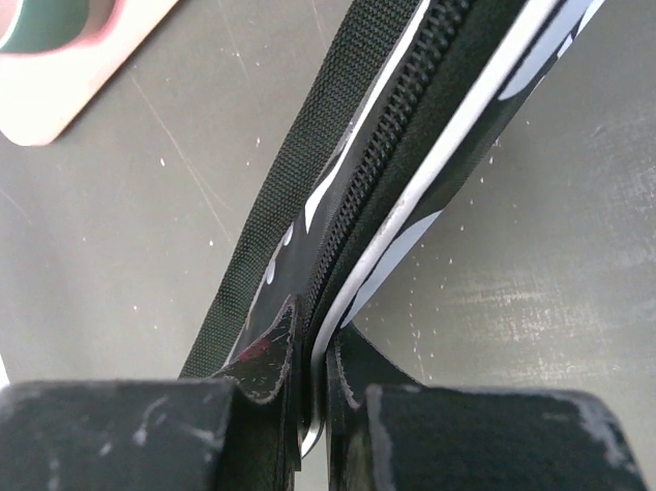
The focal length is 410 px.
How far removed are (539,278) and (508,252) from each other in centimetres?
2.1

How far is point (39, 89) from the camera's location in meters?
0.40

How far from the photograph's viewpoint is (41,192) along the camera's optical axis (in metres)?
0.49

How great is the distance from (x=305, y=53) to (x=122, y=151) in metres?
0.22

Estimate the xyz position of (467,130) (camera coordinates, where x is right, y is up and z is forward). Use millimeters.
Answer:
(24, 20, 69)

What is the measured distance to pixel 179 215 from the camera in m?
0.36

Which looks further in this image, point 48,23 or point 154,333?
point 154,333

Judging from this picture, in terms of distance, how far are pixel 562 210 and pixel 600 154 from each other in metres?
0.03

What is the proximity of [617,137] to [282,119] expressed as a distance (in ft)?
0.65

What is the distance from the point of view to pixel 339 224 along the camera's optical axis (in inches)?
3.44

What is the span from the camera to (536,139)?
8.15 inches

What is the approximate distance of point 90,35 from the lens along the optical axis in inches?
12.77

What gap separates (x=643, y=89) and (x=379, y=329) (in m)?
0.19

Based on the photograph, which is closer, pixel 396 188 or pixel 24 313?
pixel 396 188

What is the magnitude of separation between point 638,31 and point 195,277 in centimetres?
34.0

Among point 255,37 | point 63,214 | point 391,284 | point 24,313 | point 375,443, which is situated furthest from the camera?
point 24,313

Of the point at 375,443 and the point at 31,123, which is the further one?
the point at 31,123

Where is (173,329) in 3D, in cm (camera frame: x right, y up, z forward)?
(-15.0, -8.1, 39.1)

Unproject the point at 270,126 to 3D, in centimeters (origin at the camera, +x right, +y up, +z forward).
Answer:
(-4.2, 8.6, 29.4)

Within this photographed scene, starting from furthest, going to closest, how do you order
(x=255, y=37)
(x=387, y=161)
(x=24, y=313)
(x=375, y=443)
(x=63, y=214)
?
(x=24, y=313)
(x=63, y=214)
(x=255, y=37)
(x=387, y=161)
(x=375, y=443)

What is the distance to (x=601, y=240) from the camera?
0.20 metres

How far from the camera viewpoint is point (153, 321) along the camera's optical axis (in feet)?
1.33

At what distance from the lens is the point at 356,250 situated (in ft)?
0.28
